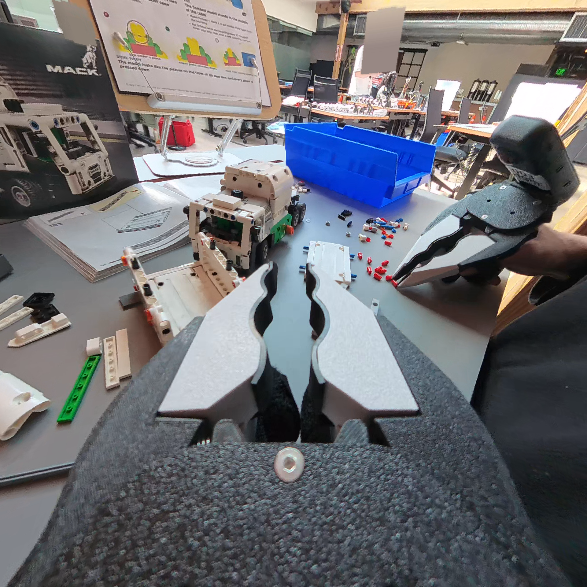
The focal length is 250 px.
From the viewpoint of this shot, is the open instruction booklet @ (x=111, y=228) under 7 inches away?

no

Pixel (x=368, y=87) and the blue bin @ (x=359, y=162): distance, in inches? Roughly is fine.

155 inches

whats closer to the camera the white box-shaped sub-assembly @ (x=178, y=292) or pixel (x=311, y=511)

pixel (x=311, y=511)

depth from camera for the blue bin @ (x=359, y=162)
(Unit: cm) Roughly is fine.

48 centimetres

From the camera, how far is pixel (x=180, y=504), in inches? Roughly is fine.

2 inches

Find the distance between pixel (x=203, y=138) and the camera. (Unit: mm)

4106 millimetres

